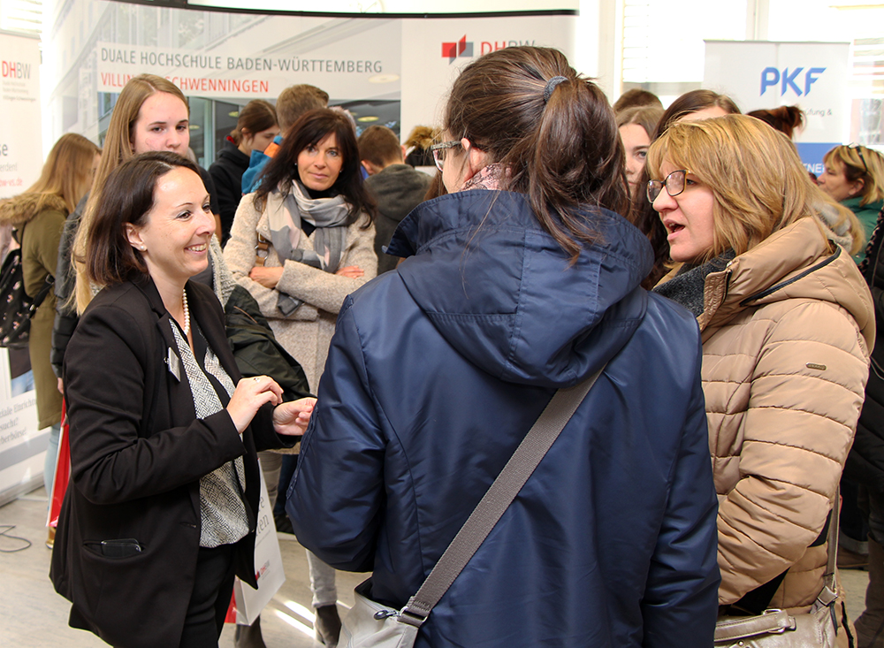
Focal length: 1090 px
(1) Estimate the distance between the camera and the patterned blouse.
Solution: 1.94 m
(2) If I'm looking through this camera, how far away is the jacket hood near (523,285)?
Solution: 1.31 m
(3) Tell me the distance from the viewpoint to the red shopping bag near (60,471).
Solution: 2.77 m
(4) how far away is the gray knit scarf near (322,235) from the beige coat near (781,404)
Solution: 1.51 m
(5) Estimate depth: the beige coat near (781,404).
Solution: 1.66 m
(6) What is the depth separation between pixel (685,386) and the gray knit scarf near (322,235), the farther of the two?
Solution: 1.45 m
